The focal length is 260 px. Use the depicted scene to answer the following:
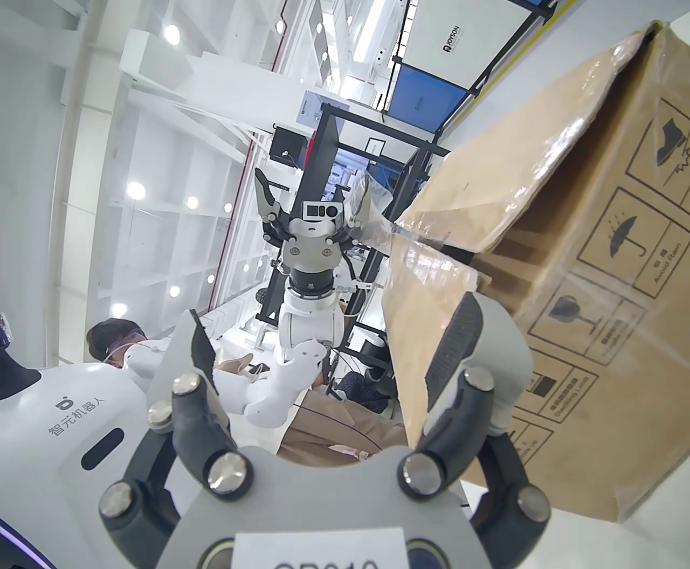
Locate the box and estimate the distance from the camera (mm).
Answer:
[582, 227], 104 mm

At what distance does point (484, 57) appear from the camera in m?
2.509

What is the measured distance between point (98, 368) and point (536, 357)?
2.023 feet

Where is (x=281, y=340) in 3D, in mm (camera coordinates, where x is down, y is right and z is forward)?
(81, -88, 406)

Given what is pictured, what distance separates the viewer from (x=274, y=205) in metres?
0.294

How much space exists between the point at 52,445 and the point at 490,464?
479 mm

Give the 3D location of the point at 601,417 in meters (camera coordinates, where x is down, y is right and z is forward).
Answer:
(0.068, 0.142, 0.133)

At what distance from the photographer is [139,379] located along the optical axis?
52.3 centimetres

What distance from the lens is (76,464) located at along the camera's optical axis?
1.031 ft

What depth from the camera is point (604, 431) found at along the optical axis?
135 millimetres

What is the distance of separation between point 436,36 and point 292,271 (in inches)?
141.18

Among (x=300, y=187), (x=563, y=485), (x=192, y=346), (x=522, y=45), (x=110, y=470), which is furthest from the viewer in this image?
(x=522, y=45)

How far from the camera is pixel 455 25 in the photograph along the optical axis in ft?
7.494

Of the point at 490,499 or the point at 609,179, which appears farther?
the point at 609,179

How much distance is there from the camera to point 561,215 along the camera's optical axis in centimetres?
11.3

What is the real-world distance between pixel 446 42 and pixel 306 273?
3.603m

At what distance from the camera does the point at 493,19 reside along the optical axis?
2059 mm

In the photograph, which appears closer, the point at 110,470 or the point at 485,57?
the point at 110,470
